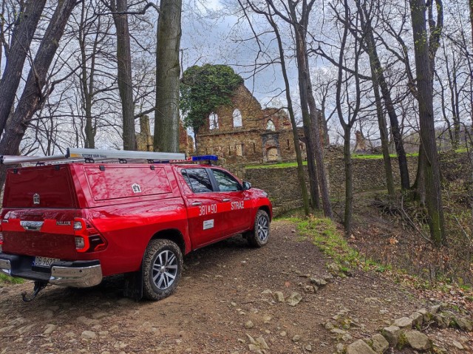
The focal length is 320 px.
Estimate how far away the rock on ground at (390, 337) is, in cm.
364.8
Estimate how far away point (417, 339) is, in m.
3.678
